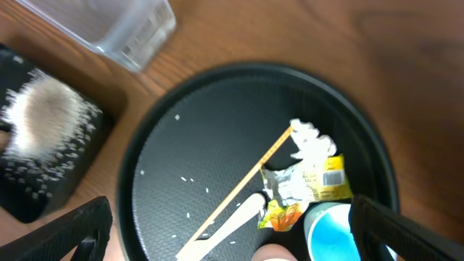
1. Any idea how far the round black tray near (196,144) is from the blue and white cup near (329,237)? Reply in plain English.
Roughly 7.9 in.
